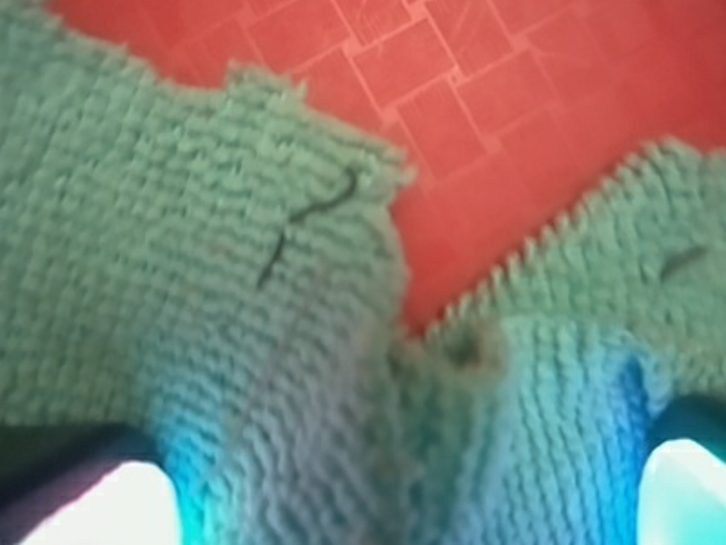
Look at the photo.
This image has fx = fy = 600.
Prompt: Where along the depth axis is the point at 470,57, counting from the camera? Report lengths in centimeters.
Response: 7.8 centimeters

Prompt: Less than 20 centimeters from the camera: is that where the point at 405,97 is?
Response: yes

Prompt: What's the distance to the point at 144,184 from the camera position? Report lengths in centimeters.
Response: 7.4 centimeters

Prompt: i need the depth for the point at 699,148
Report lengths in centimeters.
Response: 8.2 centimeters

